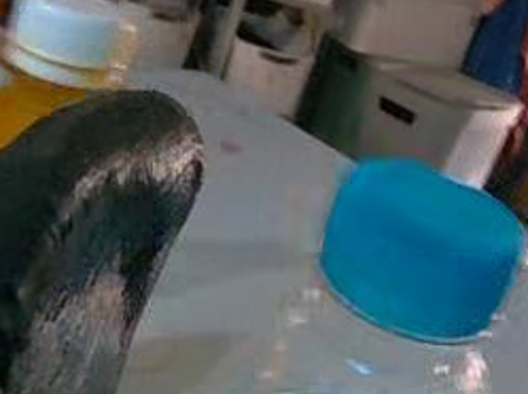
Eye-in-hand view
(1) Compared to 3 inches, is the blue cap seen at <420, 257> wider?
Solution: no
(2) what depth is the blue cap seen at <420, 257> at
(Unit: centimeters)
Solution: 12.1 centimeters
